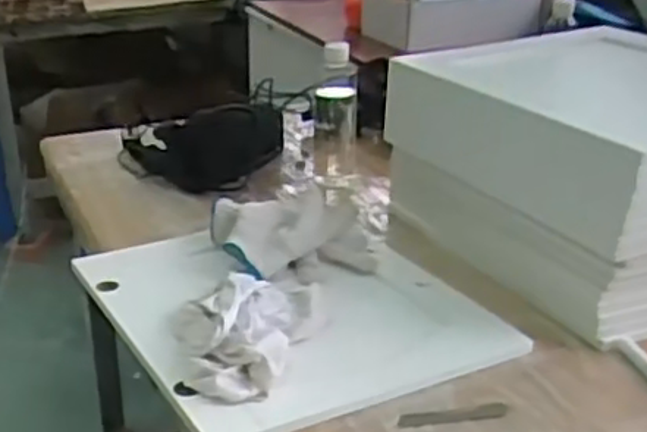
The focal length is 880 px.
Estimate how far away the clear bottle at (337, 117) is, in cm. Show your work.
Endpoints: (335, 41), (334, 178)
Physical size ≈ 18.5 cm
Size in pixels = √((335 - 334)² + (178 - 41)²) = 137 px
Depth = focal length · physical size / size in pixels = 880 · 18.5 / 137 = 118.8 cm
